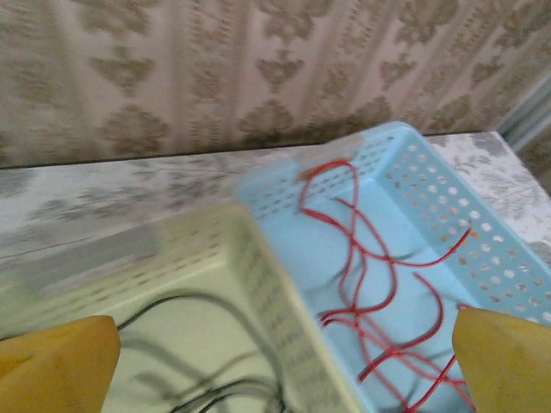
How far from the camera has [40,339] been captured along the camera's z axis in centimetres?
7.7

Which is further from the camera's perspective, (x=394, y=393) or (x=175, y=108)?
(x=175, y=108)

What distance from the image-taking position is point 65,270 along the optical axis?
200 millimetres

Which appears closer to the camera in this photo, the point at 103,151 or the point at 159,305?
the point at 159,305

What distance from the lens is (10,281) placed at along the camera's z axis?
0.187 meters

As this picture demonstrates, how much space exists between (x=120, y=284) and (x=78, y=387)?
0.180m

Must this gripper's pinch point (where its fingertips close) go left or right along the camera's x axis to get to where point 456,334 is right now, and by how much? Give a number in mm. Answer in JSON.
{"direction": "right", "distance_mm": 48}

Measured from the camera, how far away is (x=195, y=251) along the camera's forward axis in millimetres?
265

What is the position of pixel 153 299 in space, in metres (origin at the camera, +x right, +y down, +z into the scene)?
(-0.102, 0.076, 0.274)

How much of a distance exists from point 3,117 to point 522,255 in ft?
1.531

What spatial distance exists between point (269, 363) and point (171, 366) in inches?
2.98

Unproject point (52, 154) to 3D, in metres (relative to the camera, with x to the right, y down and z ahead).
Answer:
(-0.227, -0.053, 0.333)

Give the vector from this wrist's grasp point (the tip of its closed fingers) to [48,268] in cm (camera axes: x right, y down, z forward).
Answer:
(-13.7, 0.2, 10.2)

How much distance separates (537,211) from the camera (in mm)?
443

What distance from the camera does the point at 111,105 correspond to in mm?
307

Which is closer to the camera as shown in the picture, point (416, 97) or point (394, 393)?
point (394, 393)

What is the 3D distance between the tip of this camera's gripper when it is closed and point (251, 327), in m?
0.198

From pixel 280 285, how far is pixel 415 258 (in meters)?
0.194

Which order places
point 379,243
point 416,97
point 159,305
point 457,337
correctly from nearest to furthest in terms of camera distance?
point 457,337
point 159,305
point 379,243
point 416,97

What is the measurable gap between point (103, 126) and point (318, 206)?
0.231 metres

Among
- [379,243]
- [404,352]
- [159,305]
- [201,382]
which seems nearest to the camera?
[201,382]

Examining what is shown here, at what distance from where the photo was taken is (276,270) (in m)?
0.227

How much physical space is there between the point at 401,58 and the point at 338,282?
25.1cm

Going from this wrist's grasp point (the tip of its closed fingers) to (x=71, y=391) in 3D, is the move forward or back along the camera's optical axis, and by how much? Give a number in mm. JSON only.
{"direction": "back", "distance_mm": 18}

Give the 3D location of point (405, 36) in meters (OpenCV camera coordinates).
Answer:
(0.131, -0.175, 0.340)

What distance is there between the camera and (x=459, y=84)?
42.9 centimetres

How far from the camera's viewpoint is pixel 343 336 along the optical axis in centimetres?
29.5
